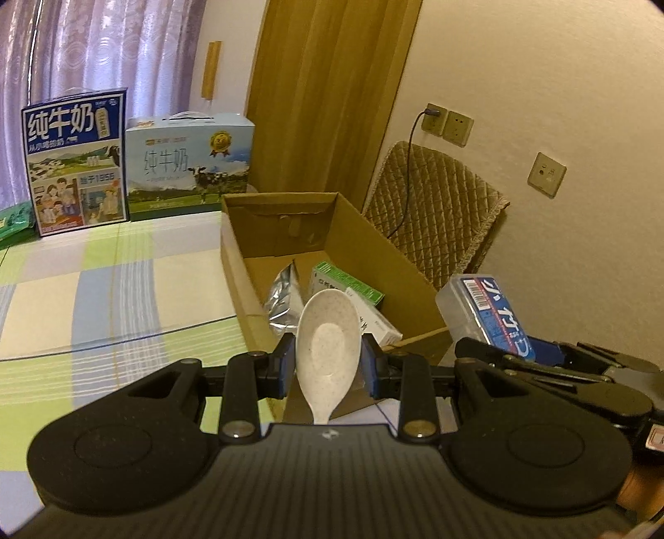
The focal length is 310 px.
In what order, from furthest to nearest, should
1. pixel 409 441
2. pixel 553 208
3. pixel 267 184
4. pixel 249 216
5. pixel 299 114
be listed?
pixel 267 184
pixel 299 114
pixel 553 208
pixel 249 216
pixel 409 441

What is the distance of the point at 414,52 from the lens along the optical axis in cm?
80.6

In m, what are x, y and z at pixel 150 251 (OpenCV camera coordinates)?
(-0.334, -0.026, 0.508)

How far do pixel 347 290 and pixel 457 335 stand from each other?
0.236 meters

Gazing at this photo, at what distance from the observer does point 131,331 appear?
364 mm

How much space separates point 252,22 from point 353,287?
720 millimetres

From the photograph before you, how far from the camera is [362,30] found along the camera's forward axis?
27.35 inches

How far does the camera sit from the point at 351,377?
144 millimetres

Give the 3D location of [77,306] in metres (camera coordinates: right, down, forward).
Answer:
(-0.393, 0.064, 0.360)

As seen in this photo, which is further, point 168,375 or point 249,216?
point 249,216

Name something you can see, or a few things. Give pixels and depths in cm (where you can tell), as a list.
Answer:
- checked tablecloth (125, 290): 41.6 cm
- open cardboard box (409, 265): 40.6 cm
- green-and-white carton (347, 282)
- white carton (380, 321): 35.8 cm
- silver foil pouch (284, 297): 40.3 cm
- speckled white spoon (328, 336): 15.6 cm

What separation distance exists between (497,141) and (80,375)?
98.1 cm

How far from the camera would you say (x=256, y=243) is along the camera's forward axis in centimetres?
54.0

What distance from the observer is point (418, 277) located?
0.393 m

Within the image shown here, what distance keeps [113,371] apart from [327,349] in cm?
32.9

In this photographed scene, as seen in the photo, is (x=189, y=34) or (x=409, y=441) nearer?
(x=409, y=441)

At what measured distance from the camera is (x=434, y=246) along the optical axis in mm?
837

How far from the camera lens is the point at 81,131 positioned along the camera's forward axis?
1.280 feet
